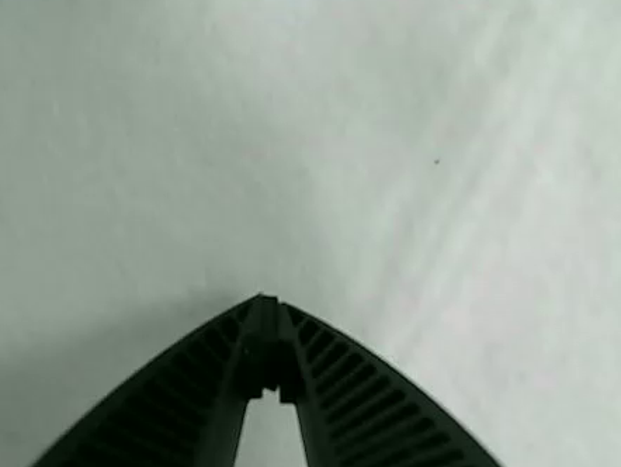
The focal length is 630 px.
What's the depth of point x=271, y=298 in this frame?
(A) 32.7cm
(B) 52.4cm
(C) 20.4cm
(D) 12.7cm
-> (D) 12.7cm
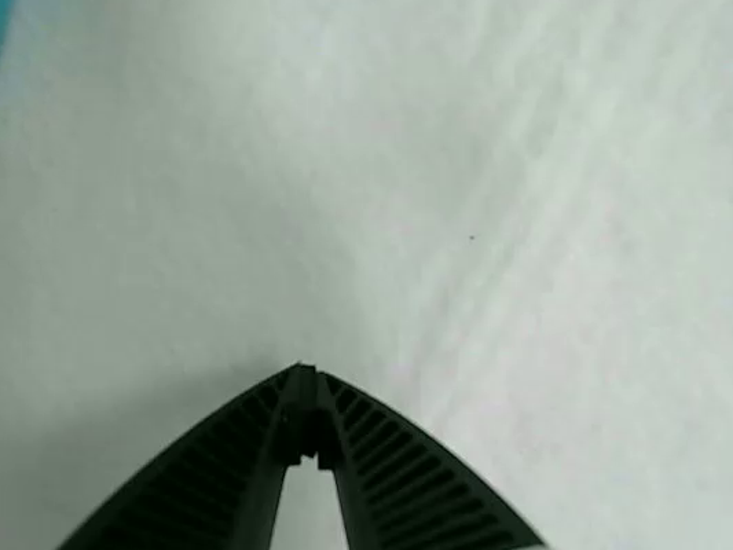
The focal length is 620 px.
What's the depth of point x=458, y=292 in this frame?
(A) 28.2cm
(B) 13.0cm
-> (B) 13.0cm
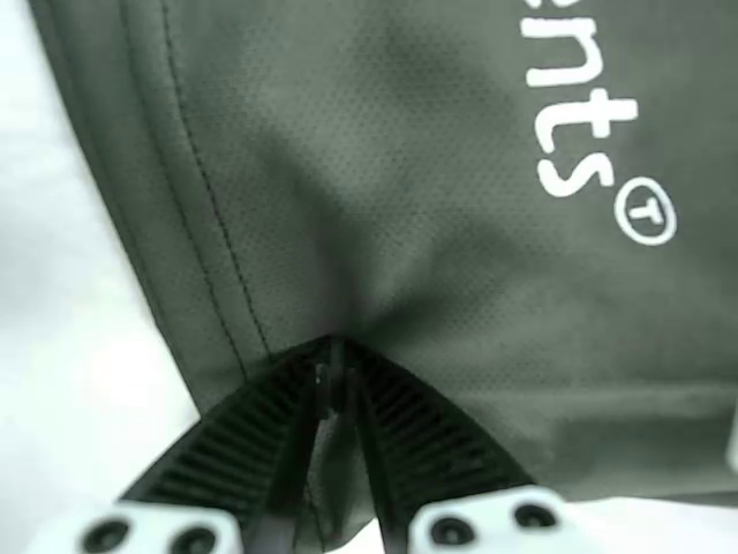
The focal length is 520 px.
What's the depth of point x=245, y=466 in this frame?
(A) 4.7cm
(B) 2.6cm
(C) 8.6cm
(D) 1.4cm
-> (C) 8.6cm
